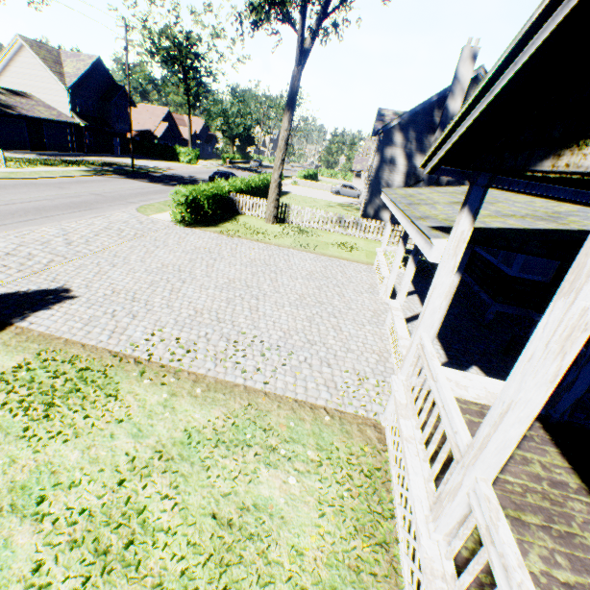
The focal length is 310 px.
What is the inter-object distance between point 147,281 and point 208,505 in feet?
24.0

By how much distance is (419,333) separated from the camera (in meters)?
4.99

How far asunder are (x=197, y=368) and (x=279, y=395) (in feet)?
5.92

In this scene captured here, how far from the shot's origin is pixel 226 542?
3715 millimetres

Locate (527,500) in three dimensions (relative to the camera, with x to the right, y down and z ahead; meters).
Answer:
(2.82, 2.50, 3.79)

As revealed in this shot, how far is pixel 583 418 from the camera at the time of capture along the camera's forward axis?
5.19 m

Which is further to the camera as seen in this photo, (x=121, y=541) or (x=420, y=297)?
(x=420, y=297)

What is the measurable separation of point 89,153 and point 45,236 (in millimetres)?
37831

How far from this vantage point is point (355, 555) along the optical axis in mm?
3825

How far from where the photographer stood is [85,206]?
53.4ft

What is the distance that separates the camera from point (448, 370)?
5.88 metres

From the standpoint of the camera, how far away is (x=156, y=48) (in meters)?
39.8

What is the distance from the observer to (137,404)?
17.5 ft

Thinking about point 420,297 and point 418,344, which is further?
point 420,297

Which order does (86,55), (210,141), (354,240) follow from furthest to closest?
(210,141) → (86,55) → (354,240)

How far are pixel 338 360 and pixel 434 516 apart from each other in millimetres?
4376

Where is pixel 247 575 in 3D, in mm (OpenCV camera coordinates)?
(-524, 3069, 3371)

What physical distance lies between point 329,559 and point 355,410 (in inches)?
101

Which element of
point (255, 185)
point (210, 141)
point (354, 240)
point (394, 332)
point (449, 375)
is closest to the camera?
point (449, 375)

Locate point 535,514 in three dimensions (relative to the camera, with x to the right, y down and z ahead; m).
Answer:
(2.81, 2.56, 3.64)

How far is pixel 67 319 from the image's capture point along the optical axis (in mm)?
7149

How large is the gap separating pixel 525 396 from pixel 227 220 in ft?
59.4

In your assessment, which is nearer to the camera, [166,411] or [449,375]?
[166,411]
